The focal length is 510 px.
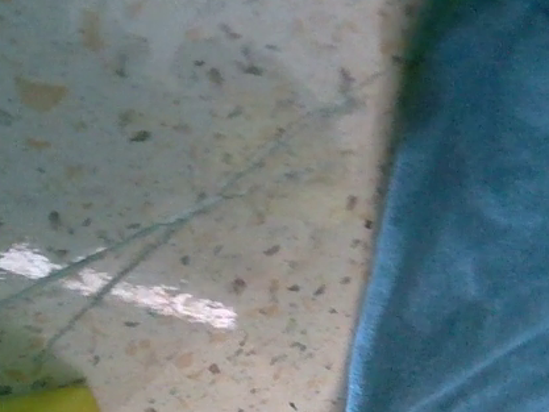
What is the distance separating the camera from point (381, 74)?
83 millimetres

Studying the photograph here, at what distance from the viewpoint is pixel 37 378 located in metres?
0.085

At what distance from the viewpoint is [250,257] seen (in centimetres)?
9.1

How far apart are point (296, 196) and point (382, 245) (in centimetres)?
2.3

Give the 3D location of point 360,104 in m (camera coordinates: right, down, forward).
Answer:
(0.014, -0.017, 0.084)

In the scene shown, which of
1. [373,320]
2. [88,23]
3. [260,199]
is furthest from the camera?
[373,320]

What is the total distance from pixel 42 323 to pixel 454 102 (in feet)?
0.252

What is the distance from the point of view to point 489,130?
9.6cm

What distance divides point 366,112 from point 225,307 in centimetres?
4.3

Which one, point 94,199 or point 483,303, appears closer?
point 94,199

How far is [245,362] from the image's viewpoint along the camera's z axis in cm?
10.3

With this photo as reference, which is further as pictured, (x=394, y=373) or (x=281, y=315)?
(x=394, y=373)

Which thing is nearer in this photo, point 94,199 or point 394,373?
point 94,199

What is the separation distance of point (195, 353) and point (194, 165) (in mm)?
38

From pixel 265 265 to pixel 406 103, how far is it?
0.038 meters

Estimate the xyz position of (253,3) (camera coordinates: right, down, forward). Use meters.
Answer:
(-0.003, -0.027, 0.070)

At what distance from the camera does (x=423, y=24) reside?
8.2 centimetres

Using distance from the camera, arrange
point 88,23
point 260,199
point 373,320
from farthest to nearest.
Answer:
point 373,320 > point 260,199 > point 88,23

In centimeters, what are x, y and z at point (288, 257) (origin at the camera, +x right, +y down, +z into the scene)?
(0.3, 0.9, 9.4)

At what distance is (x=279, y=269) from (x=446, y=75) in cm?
4.5

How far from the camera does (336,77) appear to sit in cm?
8.0

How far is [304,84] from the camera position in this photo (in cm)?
7.9

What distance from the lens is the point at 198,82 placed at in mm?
72
